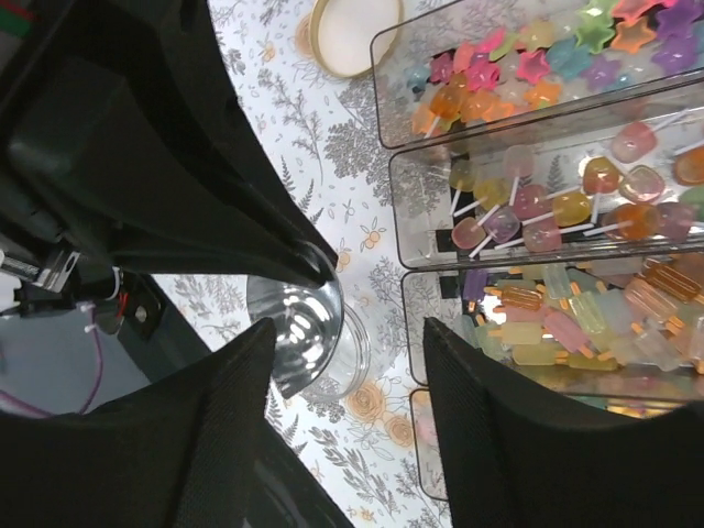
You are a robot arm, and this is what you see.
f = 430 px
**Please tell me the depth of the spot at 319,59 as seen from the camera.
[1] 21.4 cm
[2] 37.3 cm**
2

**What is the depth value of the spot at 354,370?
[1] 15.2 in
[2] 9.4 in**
1

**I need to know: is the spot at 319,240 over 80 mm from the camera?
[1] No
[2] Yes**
2

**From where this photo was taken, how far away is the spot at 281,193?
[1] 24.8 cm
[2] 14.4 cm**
2

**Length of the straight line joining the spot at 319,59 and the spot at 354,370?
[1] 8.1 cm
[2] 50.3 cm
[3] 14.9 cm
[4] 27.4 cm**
4

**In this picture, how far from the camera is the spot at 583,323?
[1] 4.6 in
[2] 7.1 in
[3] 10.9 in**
3

